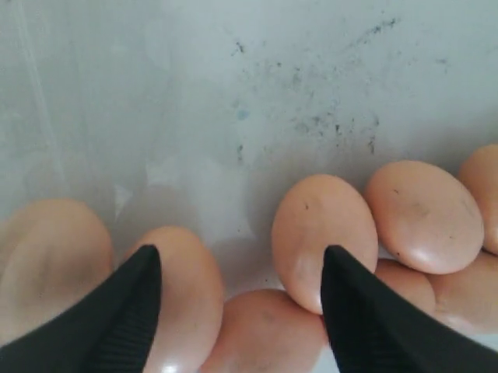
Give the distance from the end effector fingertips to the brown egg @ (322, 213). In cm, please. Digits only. 4.4
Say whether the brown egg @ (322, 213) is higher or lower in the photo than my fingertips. higher
